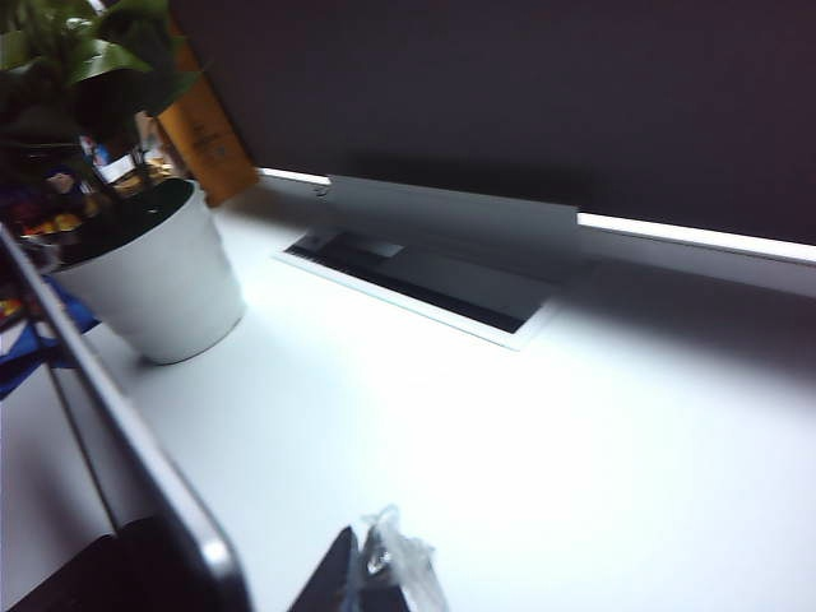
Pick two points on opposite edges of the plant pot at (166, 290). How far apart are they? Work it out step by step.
Physical span: about 12.3 cm
Opposite edges: (110, 326), (221, 247)
Span in the image = sqrt((221 - 110)^2 + (326 - 247)^2) = 136 px
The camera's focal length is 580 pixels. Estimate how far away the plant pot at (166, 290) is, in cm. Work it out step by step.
Distance = focal length * physical span / span in the image = 580 * 12.3 / 136 = 52.5 cm
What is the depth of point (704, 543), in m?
0.278
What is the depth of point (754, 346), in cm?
36.3
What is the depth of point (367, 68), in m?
0.607
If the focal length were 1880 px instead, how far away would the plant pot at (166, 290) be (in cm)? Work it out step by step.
Distance = focal length * physical span / span in the image = 1880 * 12.3 / 136 = 170.0 cm
